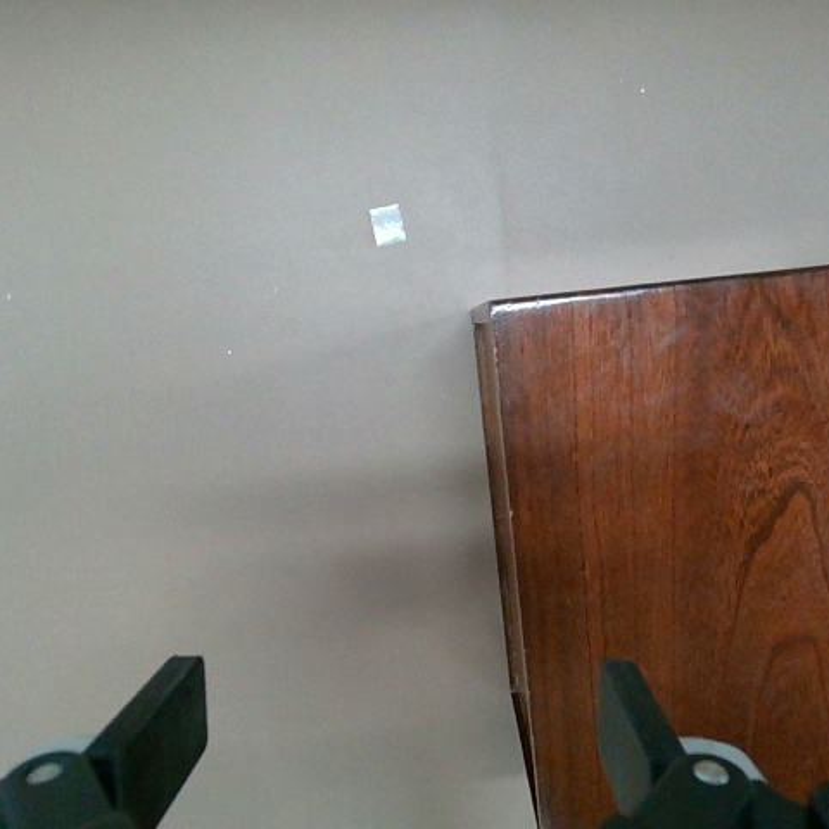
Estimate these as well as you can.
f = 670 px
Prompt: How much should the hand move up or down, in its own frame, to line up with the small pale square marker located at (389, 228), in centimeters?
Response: up by 18.4 centimeters

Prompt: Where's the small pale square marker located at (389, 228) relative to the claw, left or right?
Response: left

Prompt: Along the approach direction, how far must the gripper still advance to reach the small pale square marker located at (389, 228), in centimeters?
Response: 39.3 centimeters

